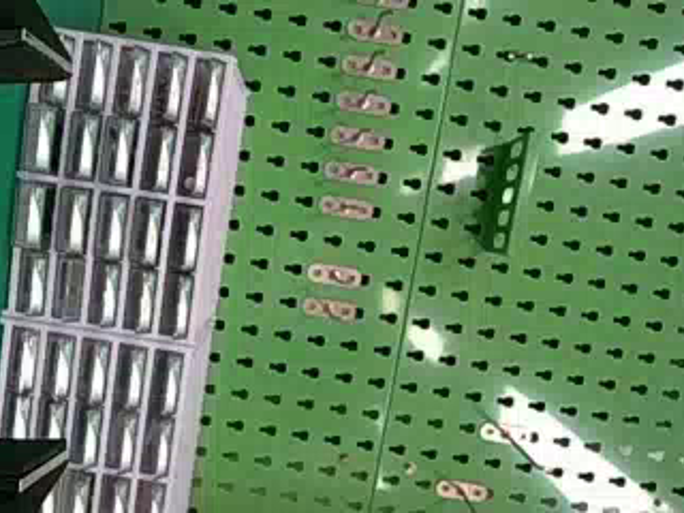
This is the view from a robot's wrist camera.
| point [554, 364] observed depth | 83 centimetres |
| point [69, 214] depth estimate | 55 centimetres |
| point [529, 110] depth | 79 centimetres |
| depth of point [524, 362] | 82 centimetres |
